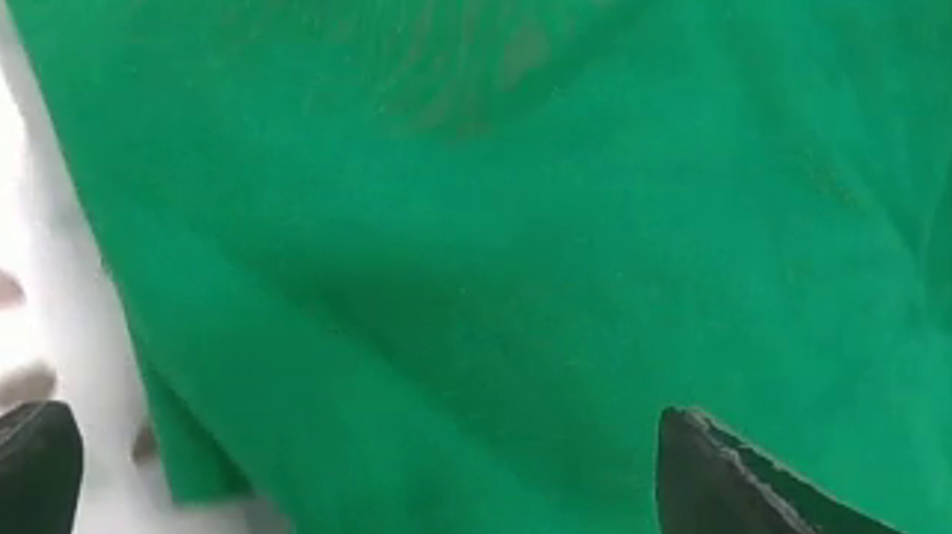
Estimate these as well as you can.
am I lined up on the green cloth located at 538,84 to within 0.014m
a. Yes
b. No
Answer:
b
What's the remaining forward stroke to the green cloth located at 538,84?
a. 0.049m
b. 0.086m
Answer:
b
